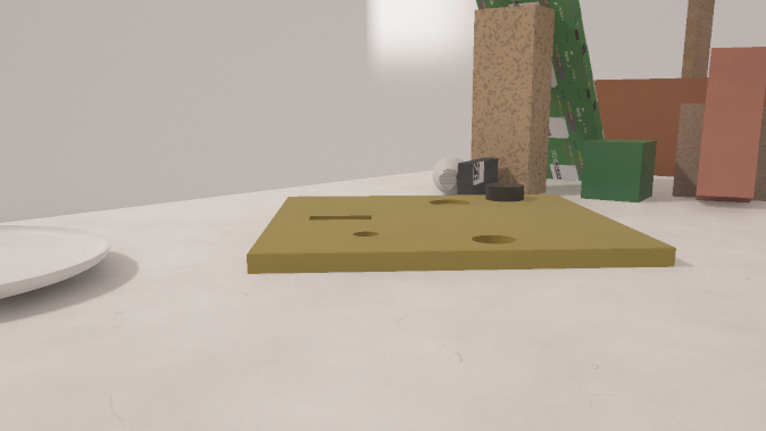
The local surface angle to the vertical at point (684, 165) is 0 deg.
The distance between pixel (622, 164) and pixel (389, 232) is 284 mm.
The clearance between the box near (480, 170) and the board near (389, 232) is 11 mm.
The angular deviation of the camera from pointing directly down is 81 deg.
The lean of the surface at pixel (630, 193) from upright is 0 deg.
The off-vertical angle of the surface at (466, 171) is 0 deg.
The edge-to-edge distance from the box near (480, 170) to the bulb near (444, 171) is 10 mm.
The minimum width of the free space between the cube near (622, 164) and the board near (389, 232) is 61 mm.
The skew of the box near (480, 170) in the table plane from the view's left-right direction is 64 deg.
